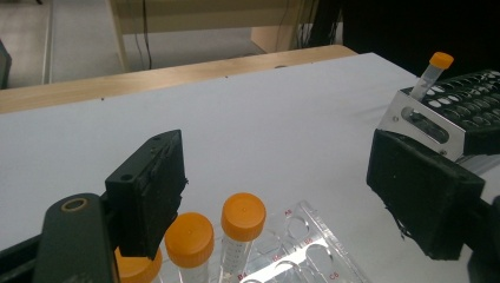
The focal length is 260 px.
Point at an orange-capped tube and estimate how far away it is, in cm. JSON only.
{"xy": [190, 232], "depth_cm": 10.9}
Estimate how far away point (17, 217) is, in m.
0.226
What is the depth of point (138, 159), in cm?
7.5
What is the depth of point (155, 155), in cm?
7.8
